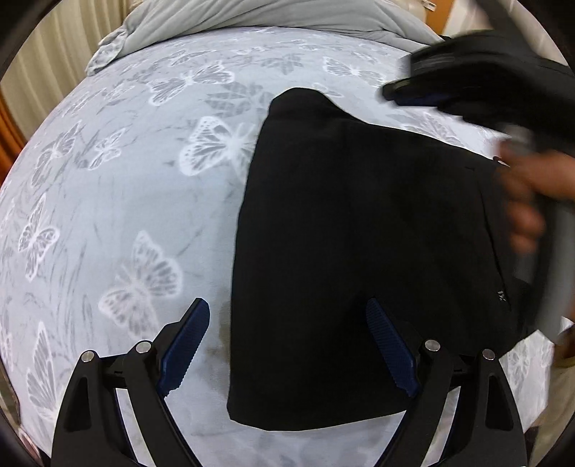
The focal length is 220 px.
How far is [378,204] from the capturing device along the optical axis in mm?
151

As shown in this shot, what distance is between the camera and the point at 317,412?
0.329 feet

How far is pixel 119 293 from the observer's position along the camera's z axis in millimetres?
128

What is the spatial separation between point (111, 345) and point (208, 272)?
98mm

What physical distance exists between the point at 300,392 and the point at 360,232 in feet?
0.347

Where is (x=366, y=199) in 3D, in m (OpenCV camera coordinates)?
(0.056, -0.031, 0.153)

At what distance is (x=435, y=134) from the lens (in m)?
0.250

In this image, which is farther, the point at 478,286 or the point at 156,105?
the point at 156,105

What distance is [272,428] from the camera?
3.80 inches

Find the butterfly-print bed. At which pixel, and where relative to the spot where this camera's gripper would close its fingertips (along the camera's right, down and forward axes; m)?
(125, 215), offset (-0.141, -0.058, 0.024)

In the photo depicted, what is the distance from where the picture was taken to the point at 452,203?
0.495 feet

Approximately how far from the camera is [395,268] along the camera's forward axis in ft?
0.434

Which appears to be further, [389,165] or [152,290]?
[389,165]

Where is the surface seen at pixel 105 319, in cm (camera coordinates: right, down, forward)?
(-13.7, 5.8, 11.8)

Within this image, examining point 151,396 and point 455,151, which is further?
point 455,151

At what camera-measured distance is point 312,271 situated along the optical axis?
5.16 inches

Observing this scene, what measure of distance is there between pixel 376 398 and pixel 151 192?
231 mm

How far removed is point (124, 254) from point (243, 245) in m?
0.101
